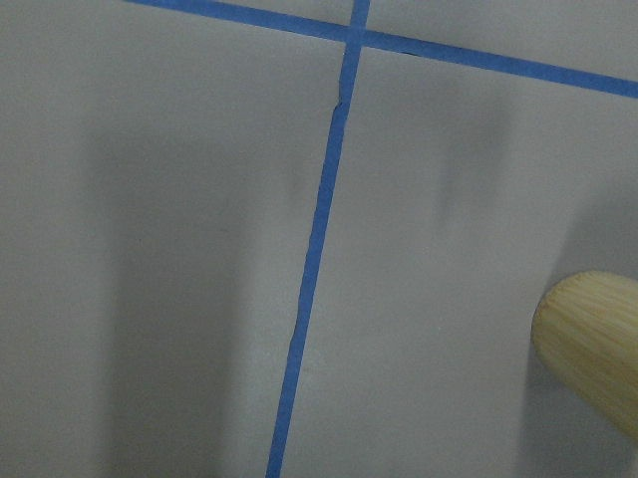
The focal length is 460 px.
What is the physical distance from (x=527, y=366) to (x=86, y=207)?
32.1 cm

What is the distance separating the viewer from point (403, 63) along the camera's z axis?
0.30 metres

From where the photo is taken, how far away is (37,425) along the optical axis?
32.7cm

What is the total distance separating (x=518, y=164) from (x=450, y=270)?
83mm

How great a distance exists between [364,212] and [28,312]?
0.24 meters

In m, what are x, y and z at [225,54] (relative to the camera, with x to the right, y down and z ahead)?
(-0.060, -0.117, 0.295)

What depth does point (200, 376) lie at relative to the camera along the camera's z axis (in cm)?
32.2

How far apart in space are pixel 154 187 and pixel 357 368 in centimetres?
18.6

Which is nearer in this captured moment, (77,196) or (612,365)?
(612,365)

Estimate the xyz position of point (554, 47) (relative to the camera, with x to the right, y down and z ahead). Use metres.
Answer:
(0.150, -0.122, 0.295)

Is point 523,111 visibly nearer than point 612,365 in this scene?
No

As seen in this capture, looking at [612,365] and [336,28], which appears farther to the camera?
[336,28]

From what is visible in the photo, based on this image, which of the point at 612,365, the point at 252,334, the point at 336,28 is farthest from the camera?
the point at 252,334

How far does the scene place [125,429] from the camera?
0.33m

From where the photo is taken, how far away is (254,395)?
325mm

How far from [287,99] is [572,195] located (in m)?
0.20

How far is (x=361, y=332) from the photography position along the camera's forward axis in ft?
1.05

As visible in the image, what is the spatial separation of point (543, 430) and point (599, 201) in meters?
0.17

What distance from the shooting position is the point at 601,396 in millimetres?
248

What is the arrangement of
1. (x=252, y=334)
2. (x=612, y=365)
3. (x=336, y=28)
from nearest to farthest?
(x=612, y=365)
(x=336, y=28)
(x=252, y=334)

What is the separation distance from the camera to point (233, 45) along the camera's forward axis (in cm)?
29.4

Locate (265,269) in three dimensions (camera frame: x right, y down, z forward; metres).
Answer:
(-0.037, 0.022, 0.313)

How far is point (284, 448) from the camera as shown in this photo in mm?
330
